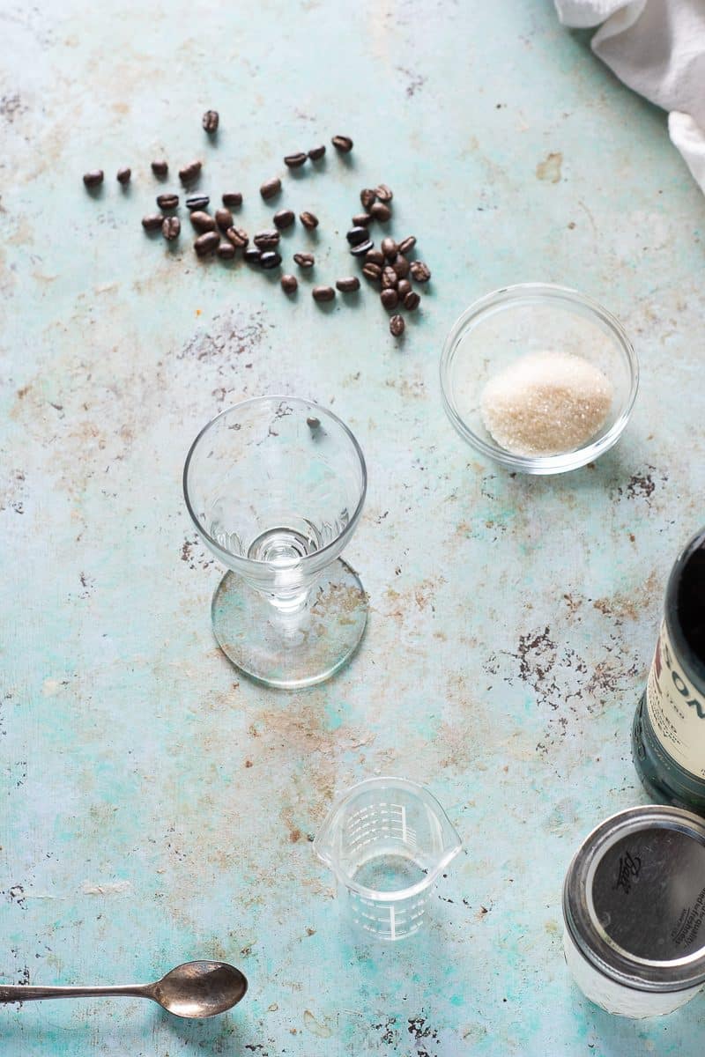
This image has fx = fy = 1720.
<question>Along the viewing direction, how far away is the glass foot base, in centimetres?</question>
<answer>77.8 cm</answer>
<question>i need the depth for the stemmed glass
I need it in centimetres.</question>
<answer>77.3 cm</answer>
<question>How long is the stemmed glass in actual size, in centimetres?</question>
<answer>12.9 cm</answer>
<question>From end to end, how long is the glass foot base, in centimetres?</question>
<answer>6.8 cm</answer>
<question>Roughly how far is the stemmed glass near [281, 535] from the small glass bowl near [534, 333] in the actual scene, in centimetres?</question>
<answer>16.2 cm</answer>
<question>Quick one: is the small glass bowl under 21 cm wide?</question>
<answer>Yes</answer>
<question>Measure the width of the stemmed glass from the image. I need it in centimetres.</question>
<answer>6.6 cm</answer>
<question>What's the grasp width for the small glass measuring cup, in centimetres?</question>
<answer>6.0 cm</answer>
